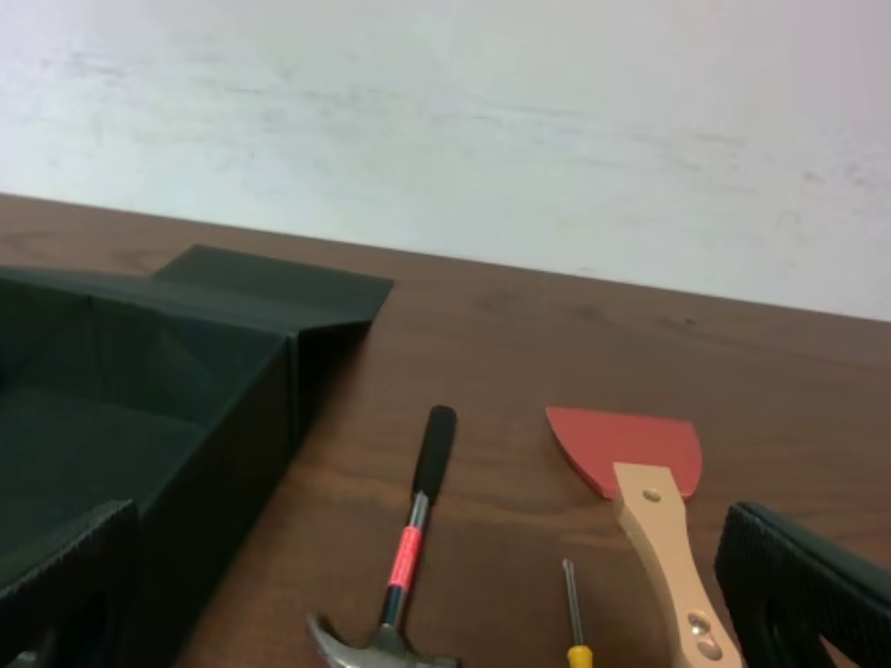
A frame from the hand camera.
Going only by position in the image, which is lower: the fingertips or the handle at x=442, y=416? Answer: the fingertips
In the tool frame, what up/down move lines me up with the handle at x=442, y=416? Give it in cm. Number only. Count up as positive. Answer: -14.1
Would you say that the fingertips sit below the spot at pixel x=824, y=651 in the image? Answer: no
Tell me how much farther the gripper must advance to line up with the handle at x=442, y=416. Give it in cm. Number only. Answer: 26.1
